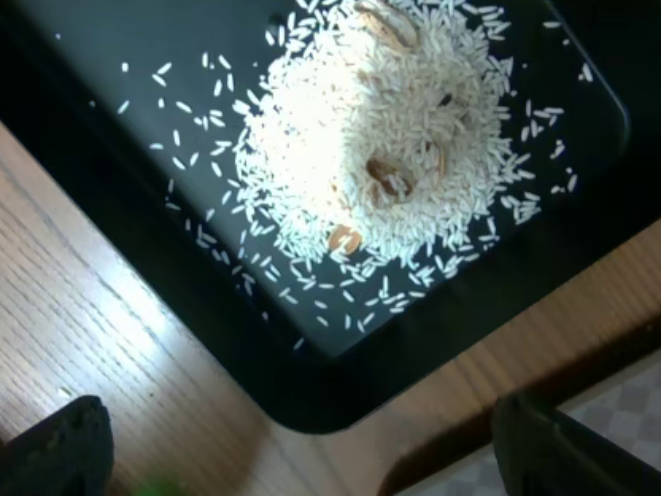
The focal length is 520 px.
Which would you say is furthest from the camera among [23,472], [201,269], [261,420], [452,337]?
[261,420]

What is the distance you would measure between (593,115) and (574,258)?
5.8cm

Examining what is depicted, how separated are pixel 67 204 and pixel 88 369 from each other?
8.1 cm

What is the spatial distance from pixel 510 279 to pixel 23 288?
21.4 cm

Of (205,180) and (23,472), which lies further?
(205,180)

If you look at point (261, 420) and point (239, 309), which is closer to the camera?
point (239, 309)

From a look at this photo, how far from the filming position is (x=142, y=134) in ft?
0.681

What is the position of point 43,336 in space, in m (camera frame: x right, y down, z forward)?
(-0.137, 0.042, 0.237)

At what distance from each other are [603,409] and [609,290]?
0.055 meters

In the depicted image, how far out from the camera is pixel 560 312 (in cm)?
22.7

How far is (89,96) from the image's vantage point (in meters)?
0.204

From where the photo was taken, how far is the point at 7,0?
0.195 metres

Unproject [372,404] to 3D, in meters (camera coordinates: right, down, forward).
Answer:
(0.015, 0.059, 0.196)

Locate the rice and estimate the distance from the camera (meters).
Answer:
(382, 127), 0.195 meters

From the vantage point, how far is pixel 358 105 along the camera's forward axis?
197 mm

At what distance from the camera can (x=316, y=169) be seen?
20.6 cm

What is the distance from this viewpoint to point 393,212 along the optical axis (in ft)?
0.682

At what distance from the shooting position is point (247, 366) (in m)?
0.202
